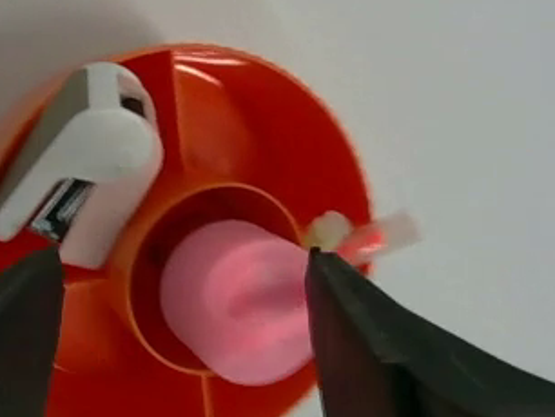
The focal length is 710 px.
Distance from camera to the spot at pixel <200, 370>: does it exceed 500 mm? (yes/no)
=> no
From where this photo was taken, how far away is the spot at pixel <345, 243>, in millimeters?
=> 254 mm
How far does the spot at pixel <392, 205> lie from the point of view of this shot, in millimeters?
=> 393 mm
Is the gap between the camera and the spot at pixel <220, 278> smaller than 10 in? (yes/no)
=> yes
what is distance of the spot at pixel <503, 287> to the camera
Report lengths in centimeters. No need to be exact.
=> 44 cm
